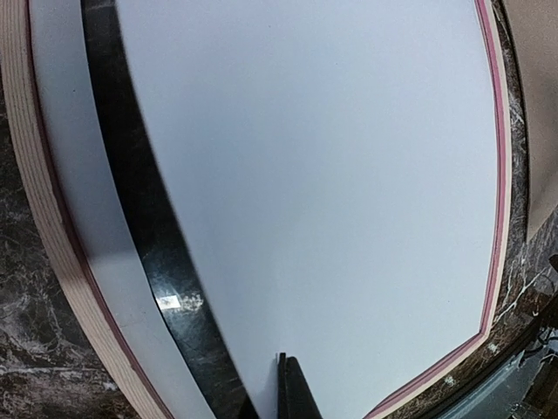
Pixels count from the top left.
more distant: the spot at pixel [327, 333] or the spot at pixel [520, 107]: the spot at pixel [520, 107]
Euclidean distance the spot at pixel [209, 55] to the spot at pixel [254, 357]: 17cm
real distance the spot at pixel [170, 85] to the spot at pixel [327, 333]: 17cm
